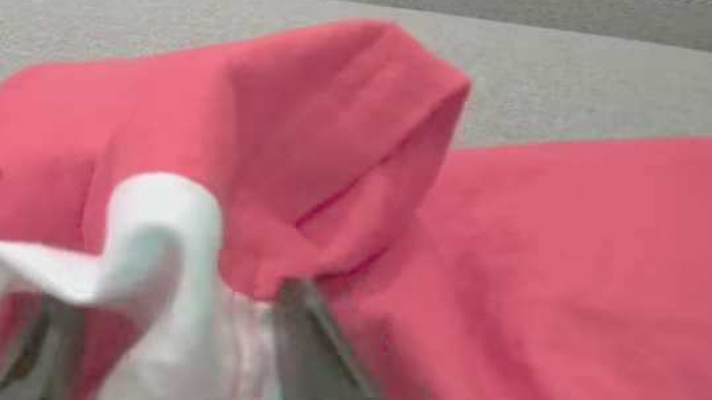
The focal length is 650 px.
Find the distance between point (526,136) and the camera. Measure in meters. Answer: 0.246
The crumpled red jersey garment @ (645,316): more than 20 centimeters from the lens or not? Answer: Nope.
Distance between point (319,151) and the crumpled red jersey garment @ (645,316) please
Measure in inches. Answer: 2.4
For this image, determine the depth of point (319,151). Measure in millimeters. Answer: 123
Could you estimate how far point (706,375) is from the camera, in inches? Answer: 4.6
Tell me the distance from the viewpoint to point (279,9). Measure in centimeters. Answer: 32.2
